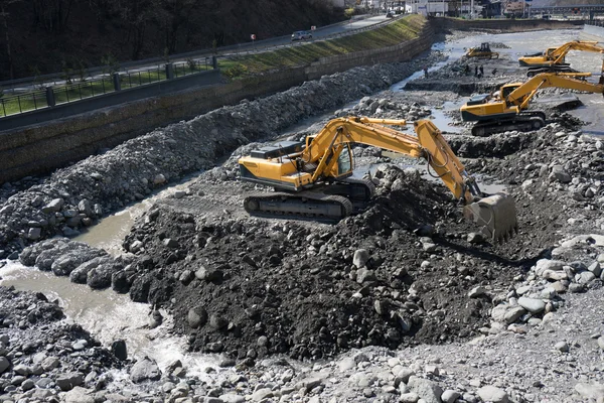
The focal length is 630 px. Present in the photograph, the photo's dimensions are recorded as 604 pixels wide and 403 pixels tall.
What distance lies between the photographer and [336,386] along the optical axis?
1024cm

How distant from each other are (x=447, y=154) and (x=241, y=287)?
19.2ft

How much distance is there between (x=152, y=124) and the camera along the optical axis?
106ft

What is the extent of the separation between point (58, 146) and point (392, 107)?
17.5 metres

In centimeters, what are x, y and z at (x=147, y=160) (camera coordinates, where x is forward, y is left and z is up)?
(2523, 618, 163)

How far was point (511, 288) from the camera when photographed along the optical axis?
13.3 m

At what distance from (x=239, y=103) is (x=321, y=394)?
98.2 ft

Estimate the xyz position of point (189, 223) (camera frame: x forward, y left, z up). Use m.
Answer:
(17.95, 3.20, -0.62)

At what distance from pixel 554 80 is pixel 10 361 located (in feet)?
73.1

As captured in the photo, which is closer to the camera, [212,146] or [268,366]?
[268,366]

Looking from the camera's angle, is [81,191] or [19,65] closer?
[81,191]

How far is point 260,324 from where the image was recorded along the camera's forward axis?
12766 millimetres

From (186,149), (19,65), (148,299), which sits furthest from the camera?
(19,65)

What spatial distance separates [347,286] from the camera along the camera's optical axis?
13.6 metres

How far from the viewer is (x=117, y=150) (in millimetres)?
25406

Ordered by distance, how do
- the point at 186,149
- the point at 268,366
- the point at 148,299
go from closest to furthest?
the point at 268,366 → the point at 148,299 → the point at 186,149

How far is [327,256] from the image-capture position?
14852 millimetres

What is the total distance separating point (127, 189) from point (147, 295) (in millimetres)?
8852

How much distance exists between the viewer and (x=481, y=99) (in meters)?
27.0

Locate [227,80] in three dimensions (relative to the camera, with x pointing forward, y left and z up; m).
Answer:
(39.12, 4.65, 7.53)

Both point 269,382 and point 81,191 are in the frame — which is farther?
point 81,191

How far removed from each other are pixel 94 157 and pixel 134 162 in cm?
181

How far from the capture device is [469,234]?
15773mm
